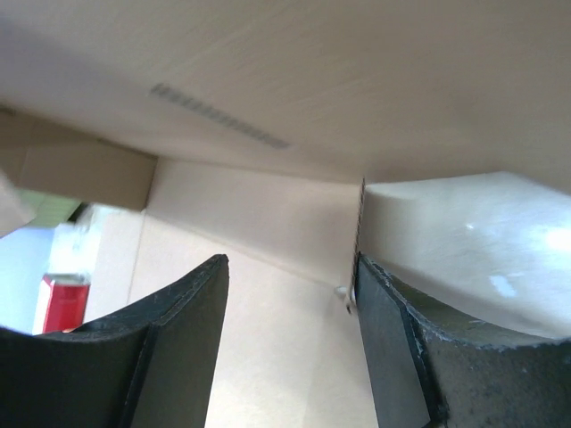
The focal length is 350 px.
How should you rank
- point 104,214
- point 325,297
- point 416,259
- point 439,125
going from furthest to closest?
1. point 104,214
2. point 325,297
3. point 416,259
4. point 439,125

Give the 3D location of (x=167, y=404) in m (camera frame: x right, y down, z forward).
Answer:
(-0.028, 0.042, 0.078)

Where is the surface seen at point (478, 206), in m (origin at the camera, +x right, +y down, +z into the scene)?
(0.080, -0.006, 0.150)

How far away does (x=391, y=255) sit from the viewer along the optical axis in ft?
0.57

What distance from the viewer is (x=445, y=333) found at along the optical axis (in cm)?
6.6

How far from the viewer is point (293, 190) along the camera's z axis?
0.740 feet

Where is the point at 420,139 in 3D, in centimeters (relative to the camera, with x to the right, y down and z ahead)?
(4.1, -2.6, 11.2)

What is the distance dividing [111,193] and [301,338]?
236 mm

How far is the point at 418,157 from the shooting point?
132mm

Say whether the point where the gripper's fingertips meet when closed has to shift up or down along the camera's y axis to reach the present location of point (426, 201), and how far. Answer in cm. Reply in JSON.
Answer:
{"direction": "up", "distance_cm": 2.6}

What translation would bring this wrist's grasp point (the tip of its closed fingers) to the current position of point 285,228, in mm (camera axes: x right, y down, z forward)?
(-3, -12, 76)

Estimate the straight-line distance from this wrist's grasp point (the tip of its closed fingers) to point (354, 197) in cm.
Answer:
6.4

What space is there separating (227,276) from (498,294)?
0.364ft

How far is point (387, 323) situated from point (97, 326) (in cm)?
7.0

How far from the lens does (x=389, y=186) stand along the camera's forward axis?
0.18 meters

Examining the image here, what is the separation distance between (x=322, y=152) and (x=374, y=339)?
0.259ft

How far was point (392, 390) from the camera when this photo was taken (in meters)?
0.09

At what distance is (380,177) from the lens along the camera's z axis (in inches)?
6.83

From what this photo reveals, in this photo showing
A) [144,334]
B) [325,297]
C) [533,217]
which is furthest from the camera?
[325,297]

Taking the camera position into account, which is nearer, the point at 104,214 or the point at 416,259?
the point at 416,259

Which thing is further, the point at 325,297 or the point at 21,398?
the point at 325,297

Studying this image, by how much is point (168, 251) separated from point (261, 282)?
0.13m

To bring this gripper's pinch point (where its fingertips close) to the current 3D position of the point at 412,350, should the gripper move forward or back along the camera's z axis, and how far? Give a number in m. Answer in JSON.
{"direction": "back", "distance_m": 0.075}

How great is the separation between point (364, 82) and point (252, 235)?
17.7cm

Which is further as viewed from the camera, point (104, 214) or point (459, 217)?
point (104, 214)

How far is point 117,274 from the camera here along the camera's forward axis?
397 mm

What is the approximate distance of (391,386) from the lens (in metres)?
0.09
